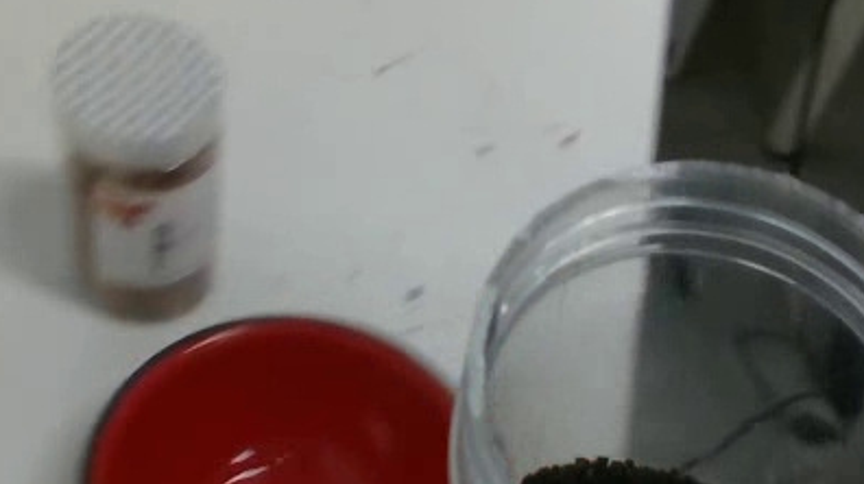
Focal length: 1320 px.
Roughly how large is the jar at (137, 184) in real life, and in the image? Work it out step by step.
Physical span: about 12.8 cm
Edges: (137, 16), (137, 319)
Span in pixels = 319 - 16 = 303 px
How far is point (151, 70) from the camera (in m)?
0.50
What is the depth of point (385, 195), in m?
0.64
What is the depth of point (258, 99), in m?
0.66
